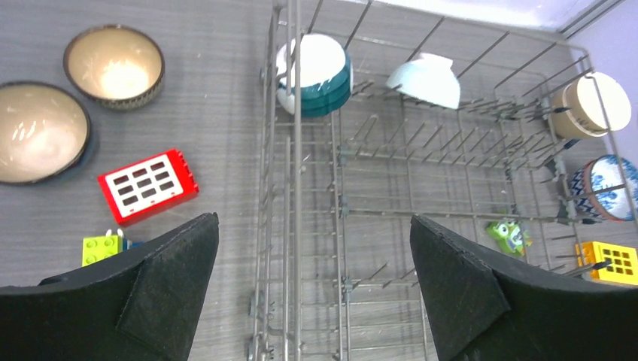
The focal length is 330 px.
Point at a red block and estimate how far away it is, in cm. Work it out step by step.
Position in the image: (149, 186)
Edges: (138, 161), (160, 212)
Size in the image = √((160 - 138)² + (212 - 161)²) = 56 px
Actual size ≈ 6.8 cm
Depth = focal length × actual size / size in the image = 330 × 6.8 / 56 = 40.1 cm
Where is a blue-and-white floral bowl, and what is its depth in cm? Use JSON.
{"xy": [596, 177], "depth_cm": 57.0}
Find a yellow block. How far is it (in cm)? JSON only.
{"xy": [102, 246], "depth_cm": 33.5}
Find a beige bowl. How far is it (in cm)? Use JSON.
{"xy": [113, 58], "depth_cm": 43.6}
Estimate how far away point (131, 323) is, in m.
0.079
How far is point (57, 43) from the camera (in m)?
0.452
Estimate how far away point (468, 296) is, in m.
0.092
